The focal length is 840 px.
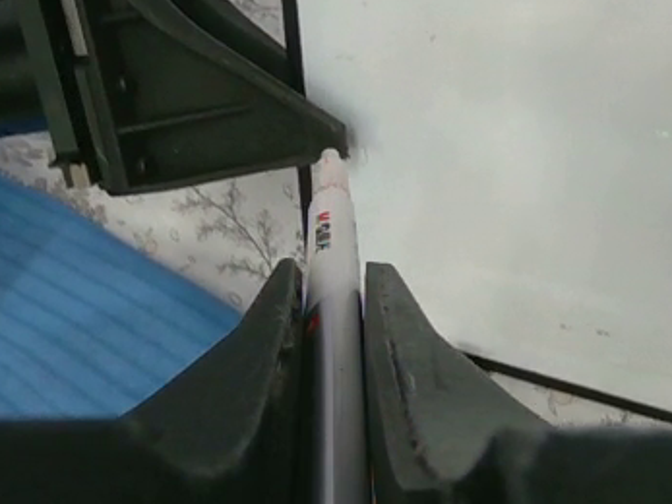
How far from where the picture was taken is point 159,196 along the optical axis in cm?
44.1

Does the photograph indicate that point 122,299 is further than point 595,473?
Yes

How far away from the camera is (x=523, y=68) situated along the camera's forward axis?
262mm

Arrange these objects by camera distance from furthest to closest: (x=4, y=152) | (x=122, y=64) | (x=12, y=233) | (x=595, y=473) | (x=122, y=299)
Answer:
(x=4, y=152), (x=12, y=233), (x=122, y=299), (x=122, y=64), (x=595, y=473)

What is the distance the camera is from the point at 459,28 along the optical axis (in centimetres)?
26.2

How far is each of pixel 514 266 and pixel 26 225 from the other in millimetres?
267

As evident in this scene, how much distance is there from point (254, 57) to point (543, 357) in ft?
0.514

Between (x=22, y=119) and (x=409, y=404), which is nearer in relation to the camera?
(x=409, y=404)

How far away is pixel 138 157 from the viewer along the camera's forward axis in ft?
0.967

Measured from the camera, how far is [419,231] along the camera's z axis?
1.037 ft

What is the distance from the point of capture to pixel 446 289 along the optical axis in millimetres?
325

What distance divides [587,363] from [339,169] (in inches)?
6.36

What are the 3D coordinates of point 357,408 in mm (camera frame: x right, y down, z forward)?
(3, 19, 107)

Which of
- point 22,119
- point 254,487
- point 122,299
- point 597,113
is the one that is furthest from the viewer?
point 122,299

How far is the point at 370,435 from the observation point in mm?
101

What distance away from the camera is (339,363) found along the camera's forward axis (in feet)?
0.379

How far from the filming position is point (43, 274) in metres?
0.426

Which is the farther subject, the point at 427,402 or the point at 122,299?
the point at 122,299

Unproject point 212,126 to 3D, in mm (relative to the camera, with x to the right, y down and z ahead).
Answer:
(-44, -44, 294)

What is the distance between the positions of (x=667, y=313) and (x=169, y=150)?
0.182 meters

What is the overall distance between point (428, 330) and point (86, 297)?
0.329 meters

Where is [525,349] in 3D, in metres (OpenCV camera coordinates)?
(0.072, 0.037, 0.322)
